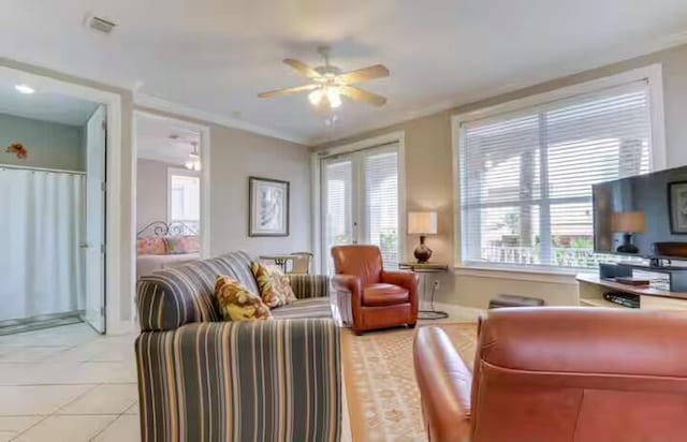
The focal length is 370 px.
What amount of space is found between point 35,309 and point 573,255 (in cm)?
583

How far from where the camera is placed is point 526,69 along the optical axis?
3.65 m

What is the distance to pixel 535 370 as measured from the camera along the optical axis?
66 centimetres

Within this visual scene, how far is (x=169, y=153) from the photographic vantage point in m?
7.10

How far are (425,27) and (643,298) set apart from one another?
2.44 m

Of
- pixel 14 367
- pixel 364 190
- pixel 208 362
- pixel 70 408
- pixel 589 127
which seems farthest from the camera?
pixel 364 190

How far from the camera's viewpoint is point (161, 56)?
3277mm

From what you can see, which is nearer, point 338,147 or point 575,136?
point 575,136

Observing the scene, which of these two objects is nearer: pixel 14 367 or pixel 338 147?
pixel 14 367

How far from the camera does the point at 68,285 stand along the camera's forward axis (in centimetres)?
439

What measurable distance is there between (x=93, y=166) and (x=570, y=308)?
4688 mm

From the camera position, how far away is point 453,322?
4.14 metres

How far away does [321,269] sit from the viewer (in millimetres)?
6133

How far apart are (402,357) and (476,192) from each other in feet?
7.48

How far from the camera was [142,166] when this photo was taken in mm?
7160

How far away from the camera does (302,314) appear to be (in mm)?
2613

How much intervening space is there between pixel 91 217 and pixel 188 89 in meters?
1.78

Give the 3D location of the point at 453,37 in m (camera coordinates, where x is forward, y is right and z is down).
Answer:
(3.00, 0.90, -1.50)

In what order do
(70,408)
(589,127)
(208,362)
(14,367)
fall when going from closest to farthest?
(208,362) < (70,408) < (14,367) < (589,127)

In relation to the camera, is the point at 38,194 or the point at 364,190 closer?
the point at 38,194

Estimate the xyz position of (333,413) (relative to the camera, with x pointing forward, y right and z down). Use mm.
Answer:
(1613, -45, 845)

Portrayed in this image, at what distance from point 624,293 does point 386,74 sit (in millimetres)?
2471

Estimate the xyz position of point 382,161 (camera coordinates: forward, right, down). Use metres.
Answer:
(5.36, 0.57, -0.87)
